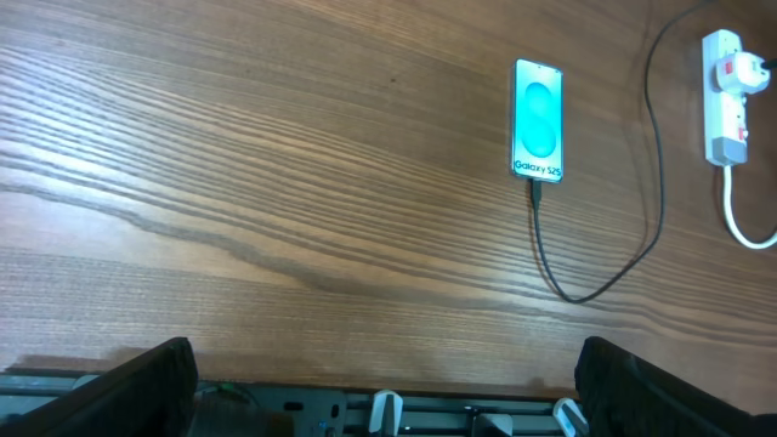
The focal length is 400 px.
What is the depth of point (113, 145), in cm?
32.1
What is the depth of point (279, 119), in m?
0.369
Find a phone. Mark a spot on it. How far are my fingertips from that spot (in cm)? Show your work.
Where the fingertips would meet: at (385, 358), depth ≈ 9.5 cm
Phone: at (538, 78), depth ≈ 47.2 cm
Ahead = object depth − fingertip depth = 47.2 − 9.5 = 37.7 cm
Right of the fingertips ≈ 18.0 cm
Down from the fingertips ≈ -20.4 cm
Straight-line distance = √(ahead² + right² + down²) = √(37.7² + 18.0² + (-20.4)²) = 46.5 cm
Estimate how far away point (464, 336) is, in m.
0.406
